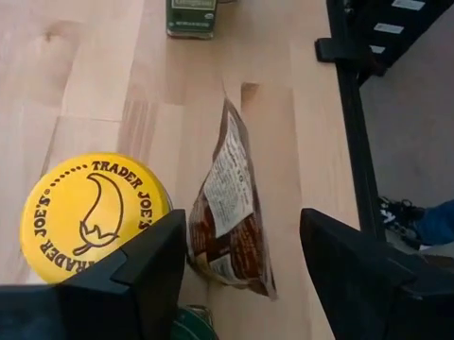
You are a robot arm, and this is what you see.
### State the lateral offset of the yellow-lidded jar near <96, 217> with respect to the gripper tips. A rough figure will do.
5 cm left

### How far the fingers are from the yellow lid near <147, 204>? A rough figure will do.
3 cm

### please estimate depth for the yellow-lidded jar near <96, 217>
A rough figure will do.
10 cm

